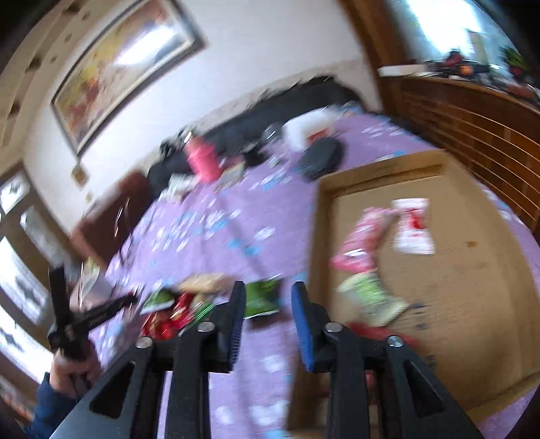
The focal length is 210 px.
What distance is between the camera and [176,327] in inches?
8.45

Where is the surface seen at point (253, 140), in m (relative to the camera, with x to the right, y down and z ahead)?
(-0.090, -0.665, 1.391)

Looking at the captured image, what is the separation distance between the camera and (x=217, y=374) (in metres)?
0.17

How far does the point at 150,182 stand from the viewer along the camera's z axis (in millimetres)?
1617

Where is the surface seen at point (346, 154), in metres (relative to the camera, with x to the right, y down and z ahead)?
(0.163, -0.161, 0.381)

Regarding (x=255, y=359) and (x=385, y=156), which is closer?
(x=255, y=359)

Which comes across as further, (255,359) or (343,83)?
(343,83)

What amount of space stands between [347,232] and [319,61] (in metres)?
1.70

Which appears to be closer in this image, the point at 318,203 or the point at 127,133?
the point at 318,203

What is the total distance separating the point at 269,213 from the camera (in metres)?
0.34

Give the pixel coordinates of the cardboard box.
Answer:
(473, 270)

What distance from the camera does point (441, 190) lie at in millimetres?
202

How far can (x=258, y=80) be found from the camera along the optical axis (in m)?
1.32

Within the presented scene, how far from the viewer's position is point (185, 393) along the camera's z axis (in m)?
0.04

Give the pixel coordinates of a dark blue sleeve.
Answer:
(51, 409)

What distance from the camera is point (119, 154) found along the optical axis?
5.338 ft

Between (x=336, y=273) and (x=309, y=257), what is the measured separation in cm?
3.5

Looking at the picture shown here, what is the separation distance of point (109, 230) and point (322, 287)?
160.4 centimetres

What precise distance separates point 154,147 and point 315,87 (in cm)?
148.7
